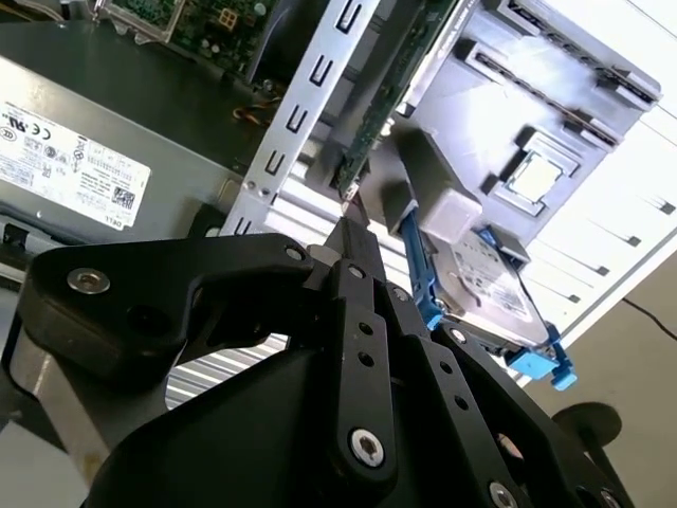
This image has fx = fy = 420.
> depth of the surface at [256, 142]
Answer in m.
0.249
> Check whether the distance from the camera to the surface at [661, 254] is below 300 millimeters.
no
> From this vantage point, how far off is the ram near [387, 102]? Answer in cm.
27.4
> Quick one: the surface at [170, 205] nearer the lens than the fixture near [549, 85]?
yes
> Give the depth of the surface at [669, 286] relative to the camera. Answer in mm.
1376
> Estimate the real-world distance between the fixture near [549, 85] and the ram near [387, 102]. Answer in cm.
14.3
